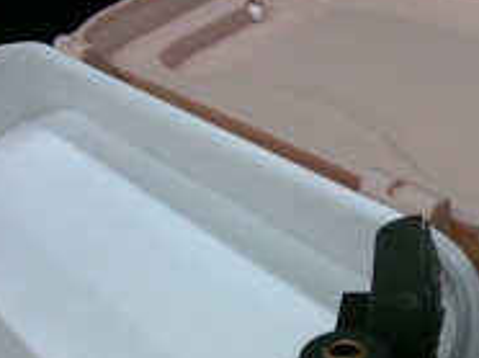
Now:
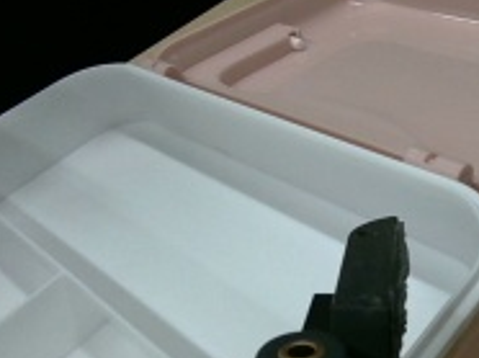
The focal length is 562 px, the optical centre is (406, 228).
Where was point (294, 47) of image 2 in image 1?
[254, 17]
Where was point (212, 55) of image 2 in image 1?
[153, 29]
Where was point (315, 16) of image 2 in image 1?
out of view
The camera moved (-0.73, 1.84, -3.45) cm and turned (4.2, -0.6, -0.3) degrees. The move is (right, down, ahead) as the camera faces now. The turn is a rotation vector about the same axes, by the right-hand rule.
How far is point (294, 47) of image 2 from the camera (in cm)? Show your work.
Same point in image 1: (254, 17)
Lens distortion: small
Without the rotation = (254, 17) rotated by (-4.2, 0.6, 0.3) degrees = (265, 63)
Shift in x = 265 − 294 = -29 px
Pixels from centre = 265 − 406 = -141 px
Depth = (focal length × move right − pixels from centre × move ahead) / shift = (562 × (-0.73) − (-141) × (-3.45)) / (-29) = (-410.26 − 486.45) / (-29) = -896.71 / (-29) = 30.9 cm
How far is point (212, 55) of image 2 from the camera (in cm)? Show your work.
Same point in image 1: (153, 29)
Lens distortion: small
Without the rotation = (153, 29) rotated by (-4.2, 0.6, 0.3) degrees = (167, 74)
Shift in x = 167 − 212 = -45 px
Pixels from centre = 167 − 406 = -239 px
Depth = (focal length × move right − pixels from centre × move ahead) / shift = (562 × (-0.73) − (-239) × (-3.45)) / (-45) = (-410.26 − 824.55) / (-45) = -1234.81 / (-45) = 27.4 cm
